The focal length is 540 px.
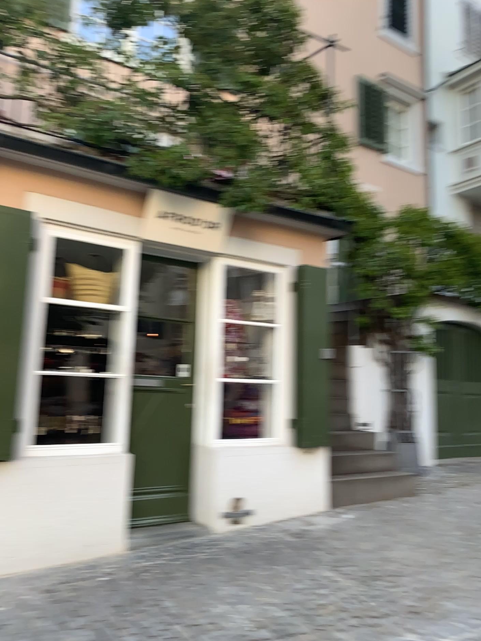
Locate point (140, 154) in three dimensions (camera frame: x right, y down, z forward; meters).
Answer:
(-0.74, -1.23, 4.02)

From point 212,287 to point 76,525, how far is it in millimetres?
2143

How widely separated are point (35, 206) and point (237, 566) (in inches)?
113

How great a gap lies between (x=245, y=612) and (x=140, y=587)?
0.68 metres

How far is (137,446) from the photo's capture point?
14.8 ft

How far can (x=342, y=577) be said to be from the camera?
11.8ft

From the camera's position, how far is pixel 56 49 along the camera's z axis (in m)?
3.97

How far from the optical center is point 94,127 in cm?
382

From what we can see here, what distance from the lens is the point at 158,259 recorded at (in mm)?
4806

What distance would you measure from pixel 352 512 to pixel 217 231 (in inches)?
110

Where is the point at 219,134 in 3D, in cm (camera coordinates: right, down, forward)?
(-17, -151, 439)

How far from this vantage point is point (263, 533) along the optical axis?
14.3 feet

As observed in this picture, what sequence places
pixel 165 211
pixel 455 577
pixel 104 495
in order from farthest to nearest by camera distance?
pixel 165 211 > pixel 104 495 > pixel 455 577

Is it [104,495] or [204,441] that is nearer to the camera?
[104,495]

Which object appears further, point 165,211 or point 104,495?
point 165,211

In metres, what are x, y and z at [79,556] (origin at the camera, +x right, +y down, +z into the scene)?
(-1.11, 1.62, 3.76)

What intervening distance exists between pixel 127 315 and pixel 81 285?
1.38 feet

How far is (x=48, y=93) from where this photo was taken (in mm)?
3937

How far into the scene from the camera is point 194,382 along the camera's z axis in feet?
15.6

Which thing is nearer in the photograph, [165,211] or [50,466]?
[50,466]

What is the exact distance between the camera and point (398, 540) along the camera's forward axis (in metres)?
4.28

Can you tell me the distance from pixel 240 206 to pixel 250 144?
499 millimetres

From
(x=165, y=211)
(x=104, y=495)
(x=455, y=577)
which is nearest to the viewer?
(x=455, y=577)
